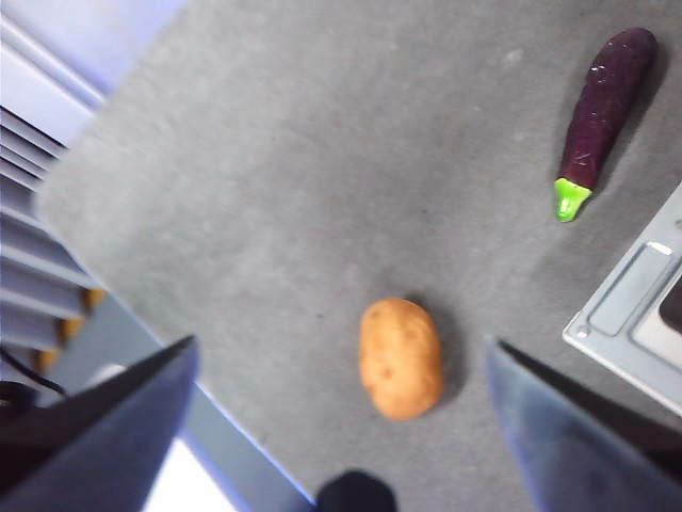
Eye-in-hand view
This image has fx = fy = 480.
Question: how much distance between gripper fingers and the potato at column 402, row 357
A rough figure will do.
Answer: 9in.

